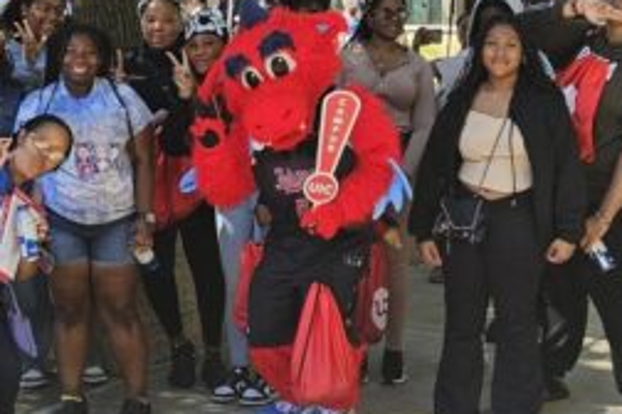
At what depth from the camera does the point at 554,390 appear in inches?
221

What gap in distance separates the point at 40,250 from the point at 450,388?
5.33 feet

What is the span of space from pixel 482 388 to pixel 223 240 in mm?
1195

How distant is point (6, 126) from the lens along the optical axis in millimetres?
5029

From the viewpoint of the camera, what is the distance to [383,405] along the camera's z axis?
5526 millimetres

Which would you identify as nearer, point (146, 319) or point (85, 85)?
point (85, 85)

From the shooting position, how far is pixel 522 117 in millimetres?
4923

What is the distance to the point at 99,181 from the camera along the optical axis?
494 centimetres

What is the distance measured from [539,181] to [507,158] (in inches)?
5.6

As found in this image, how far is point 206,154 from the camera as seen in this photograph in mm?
5052

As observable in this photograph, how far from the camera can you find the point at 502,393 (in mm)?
5073

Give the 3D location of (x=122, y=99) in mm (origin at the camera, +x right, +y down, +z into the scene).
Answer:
(-721, -409, 4997)

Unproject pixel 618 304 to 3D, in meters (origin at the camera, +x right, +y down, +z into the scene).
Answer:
(1.16, 0.37, 5.24)

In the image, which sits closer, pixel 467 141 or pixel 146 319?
pixel 467 141

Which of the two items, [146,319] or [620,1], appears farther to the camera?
[146,319]

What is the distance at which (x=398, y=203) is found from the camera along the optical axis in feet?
16.0

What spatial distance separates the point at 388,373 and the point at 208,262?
0.91 meters

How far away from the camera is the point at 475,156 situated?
195 inches

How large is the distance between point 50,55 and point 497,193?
178cm

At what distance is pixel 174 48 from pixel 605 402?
2.29 metres

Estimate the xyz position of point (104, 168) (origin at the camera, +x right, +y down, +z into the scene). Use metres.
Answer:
(-0.78, -0.14, 4.94)
